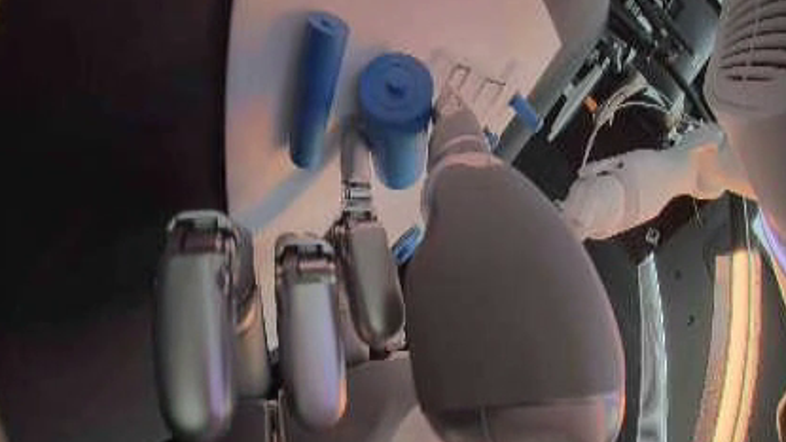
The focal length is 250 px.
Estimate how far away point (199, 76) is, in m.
0.063
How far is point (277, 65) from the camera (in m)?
0.080
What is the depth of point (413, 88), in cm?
11.6
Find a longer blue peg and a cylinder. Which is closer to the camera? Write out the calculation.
Longer blue peg: pixel (317, 90), depth: about 8.0 cm
Cylinder: pixel (394, 116), depth: about 11.2 cm
Compare the depths: 8.0 < 11.2
Closer to the camera: longer blue peg
